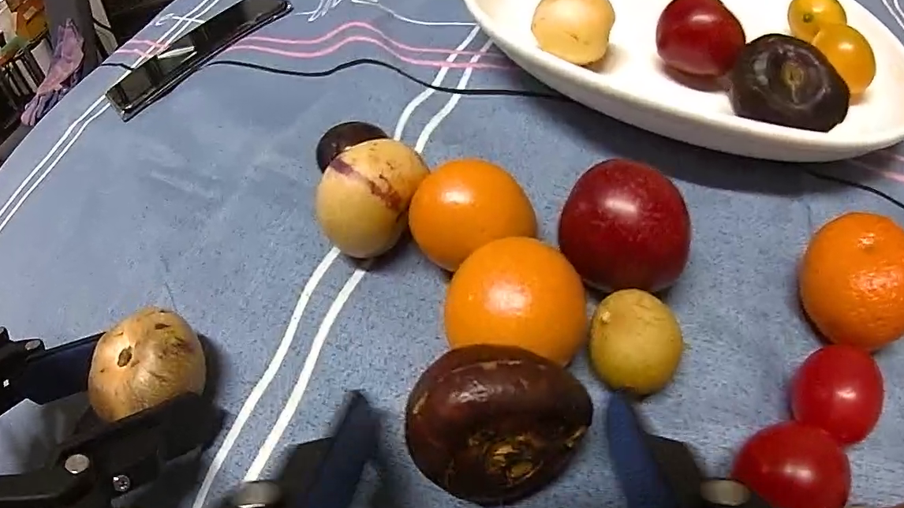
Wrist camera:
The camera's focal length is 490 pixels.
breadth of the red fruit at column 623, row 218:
3.7 centimeters
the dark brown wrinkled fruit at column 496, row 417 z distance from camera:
9.4 centimeters
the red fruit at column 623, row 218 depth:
12.4 centimeters
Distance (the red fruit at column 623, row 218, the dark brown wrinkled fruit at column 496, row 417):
6.2 centimeters
